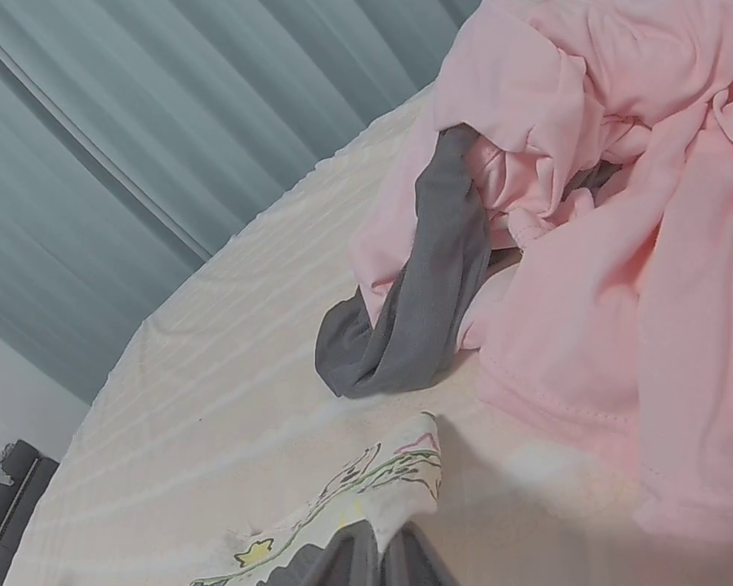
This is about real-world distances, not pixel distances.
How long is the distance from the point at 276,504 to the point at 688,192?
24.6cm

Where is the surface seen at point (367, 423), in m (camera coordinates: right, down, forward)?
(0.001, 0.071, 0.201)

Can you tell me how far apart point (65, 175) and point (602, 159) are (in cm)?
180.1

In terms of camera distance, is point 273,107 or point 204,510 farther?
point 273,107

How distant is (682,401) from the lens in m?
0.081

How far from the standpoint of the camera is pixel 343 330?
26.0 cm

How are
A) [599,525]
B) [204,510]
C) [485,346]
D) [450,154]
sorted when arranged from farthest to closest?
[204,510] → [450,154] → [485,346] → [599,525]

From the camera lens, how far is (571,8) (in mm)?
175

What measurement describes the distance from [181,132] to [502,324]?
1.425 metres

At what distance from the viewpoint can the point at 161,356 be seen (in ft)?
2.268

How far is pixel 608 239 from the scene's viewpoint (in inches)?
4.71

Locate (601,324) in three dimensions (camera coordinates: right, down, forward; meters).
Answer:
(0.074, 0.009, 0.109)

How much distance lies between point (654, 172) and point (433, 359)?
0.129 m

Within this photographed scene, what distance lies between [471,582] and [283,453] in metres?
0.151

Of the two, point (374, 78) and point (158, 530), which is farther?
point (374, 78)

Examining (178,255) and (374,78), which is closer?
(374,78)

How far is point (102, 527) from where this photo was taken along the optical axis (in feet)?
1.106

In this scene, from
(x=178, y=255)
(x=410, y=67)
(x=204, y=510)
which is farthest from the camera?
(x=178, y=255)

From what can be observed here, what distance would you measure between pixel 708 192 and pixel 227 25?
53.75 inches

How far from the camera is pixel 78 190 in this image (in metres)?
1.335

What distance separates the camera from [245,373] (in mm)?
357

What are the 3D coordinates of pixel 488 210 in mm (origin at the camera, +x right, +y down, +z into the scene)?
(61, -42, 186)

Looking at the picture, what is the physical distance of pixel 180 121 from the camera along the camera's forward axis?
1.215 m
